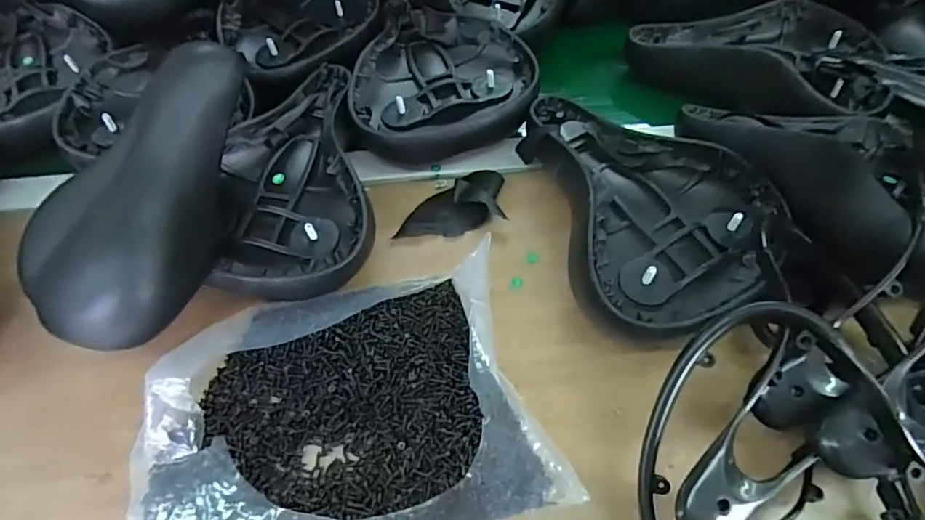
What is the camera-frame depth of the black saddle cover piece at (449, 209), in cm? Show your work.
Edge pixels: (392, 236), (496, 199)
Real span parallel to the image plane: about 10.2 cm
Span in pixels = sqrt((496 - 392)^2 + (236 - 199)^2) = 110 px
Focal length: about 550 px
Distance from the camera = focal length * real span / span in pixels = 550 * 10.2 / 110 = 51.0 cm
